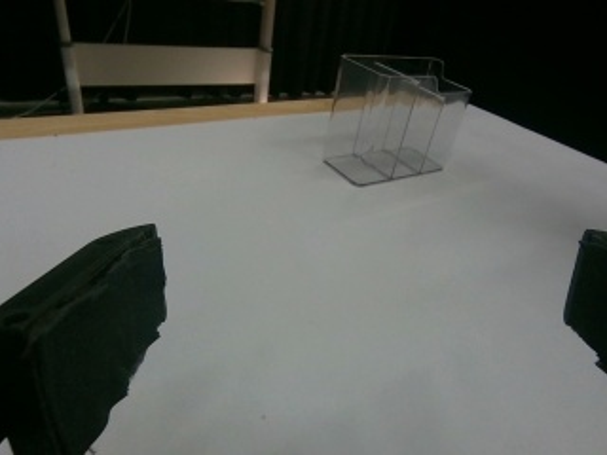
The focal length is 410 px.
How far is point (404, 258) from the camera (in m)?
0.30
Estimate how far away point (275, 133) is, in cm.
45.1
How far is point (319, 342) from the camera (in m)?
0.22
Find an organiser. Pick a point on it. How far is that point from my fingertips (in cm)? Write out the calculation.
Where the fingertips would meet: pixel (361, 255), depth ≈ 11.4 cm
Organiser: pixel (395, 118), depth ≈ 35.6 cm
Ahead = object depth - fingertip depth = 35.6 - 11.4 = 24.2 cm
Right of the fingertips ≈ 5.0 cm
Down from the fingertips ≈ -10.2 cm
Straight-line distance = √(ahead² + right² + down²) = √(24.2² + 5.0² + (-10.2)²) = 26.7 cm
